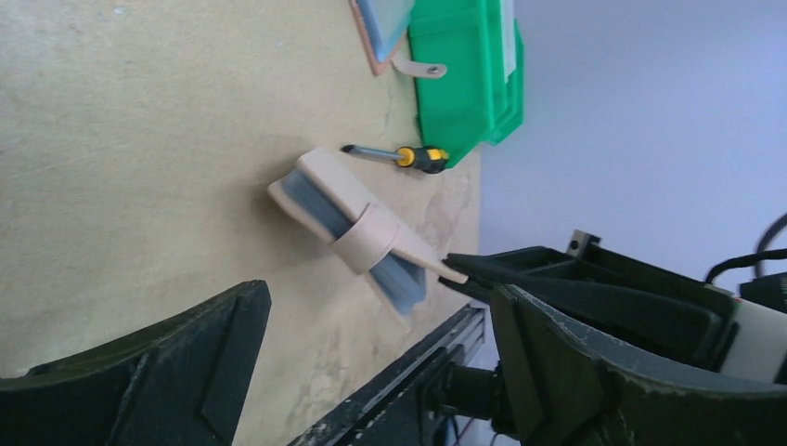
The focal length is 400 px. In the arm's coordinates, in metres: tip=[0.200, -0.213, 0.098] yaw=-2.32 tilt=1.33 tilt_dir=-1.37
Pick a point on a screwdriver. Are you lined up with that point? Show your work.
Screwdriver: at (424, 158)
Going straight down, the gripper lands at: (201, 283)
Error right in the picture ≈ 0.239 m
Error up in the picture ≈ 0.109 m
Picture right, in the arm's axes = (cos(yaw), sin(yaw)) = (cos(-2.32), sin(-2.32)) = (-0.681, -0.732)
Picture up, in the arm's axes = (-sin(yaw), cos(yaw)) = (0.732, -0.681)
Move = error right × picture right + error up × picture up = 0.239 × (-0.681, -0.732) + 0.109 × (0.732, -0.681) = (-0.083, -0.249) m
Target = tip + move = (0.200, -0.213) + (-0.083, -0.249) = (0.117, -0.462) m
Distance to move = √((-0.083)² + (-0.249)²) = 0.262 m
Lined up (within 0.02 m)? 0.262 ≥ 0.02, so no
